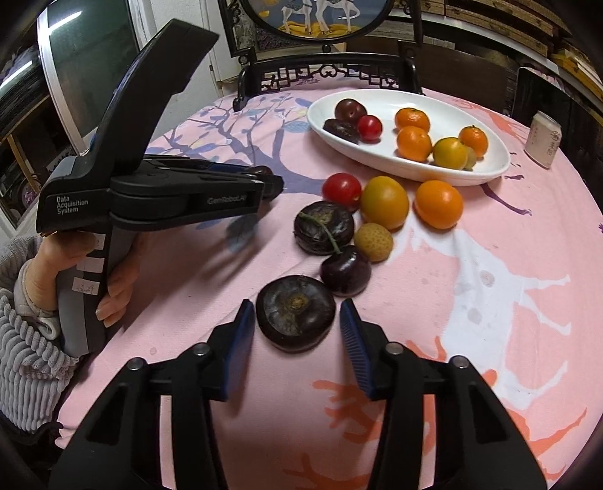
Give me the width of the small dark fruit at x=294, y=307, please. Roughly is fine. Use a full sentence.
The small dark fruit at x=294, y=307 measures 40mm across.

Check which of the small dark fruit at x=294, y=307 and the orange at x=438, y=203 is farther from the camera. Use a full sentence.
Of the small dark fruit at x=294, y=307 and the orange at x=438, y=203, the one sitting further away is the orange.

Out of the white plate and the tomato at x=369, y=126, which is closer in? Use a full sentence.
When the white plate and the tomato at x=369, y=126 are compared by distance to the camera, the closer is the tomato.

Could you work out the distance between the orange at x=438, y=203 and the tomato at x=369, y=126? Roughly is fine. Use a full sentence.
The tomato at x=369, y=126 lies at a distance from the orange at x=438, y=203 of about 126mm.

